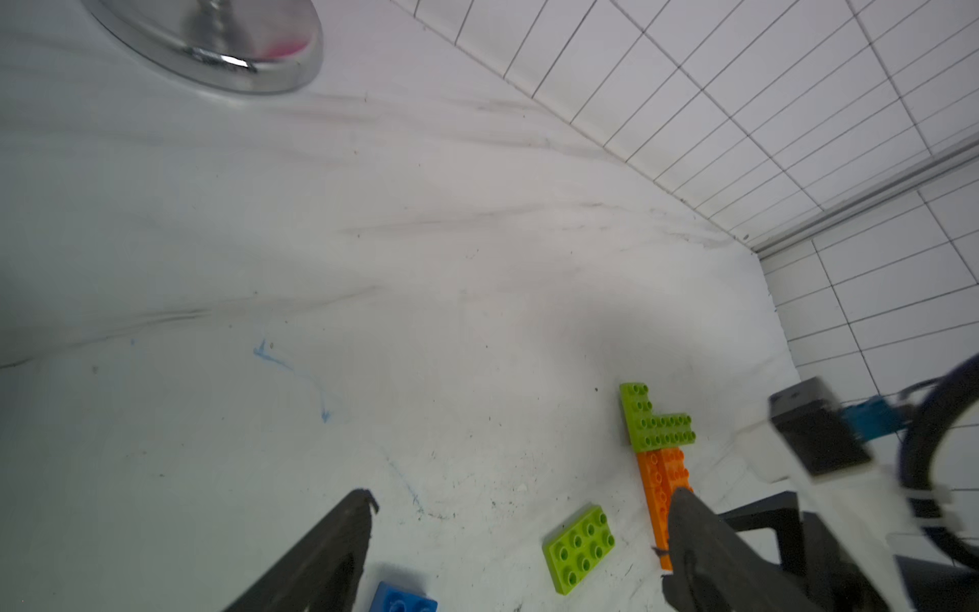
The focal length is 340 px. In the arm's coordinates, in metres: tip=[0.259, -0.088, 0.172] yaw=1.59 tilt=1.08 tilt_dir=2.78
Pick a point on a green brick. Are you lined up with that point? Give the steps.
Green brick: pixel (576, 551)
Spot straight below the gripper: (359, 502)
Gap right in the picture ≈ 0.167 m
Gap up in the picture ≈ -0.033 m
Picture right, in the arm's axes = (cos(yaw), sin(yaw)) = (cos(1.59), sin(1.59)) = (-0.019, 1.000)
Picture up, in the arm's axes = (-sin(yaw), cos(yaw)) = (-1.000, -0.019)
Move = gap right × picture right + gap up × picture up = 0.167 × (-0.019, 1.000) + (-0.033) × (-1.000, -0.019) = (0.030, 0.168) m
New position = tip + move = (0.259, -0.088) + (0.030, 0.168) = (0.289, 0.080) m
Distance to move = √(0.030² + 0.168²) = 0.171 m
Lined up (within 0.02 m)? 0.171 ≥ 0.02, so no
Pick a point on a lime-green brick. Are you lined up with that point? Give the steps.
Lime-green brick: pixel (658, 432)
Spot straight below the gripper: (359, 502)
Gap right in the picture ≈ 0.281 m
Gap up in the picture ≈ 0.059 m
Picture right, in the arm's axes = (cos(yaw), sin(yaw)) = (cos(1.59), sin(1.59)) = (-0.019, 1.000)
Picture up, in the arm's axes = (-sin(yaw), cos(yaw)) = (-1.000, -0.019)
Move = gap right × picture right + gap up × picture up = 0.281 × (-0.019, 1.000) + 0.059 × (-1.000, -0.019) = (-0.064, 0.280) m
New position = tip + move = (0.259, -0.088) + (-0.064, 0.280) = (0.195, 0.192) m
Distance to move = √((-0.064)² + 0.280²) = 0.287 m
Lined up (within 0.02 m)? 0.287 ≥ 0.02, so no
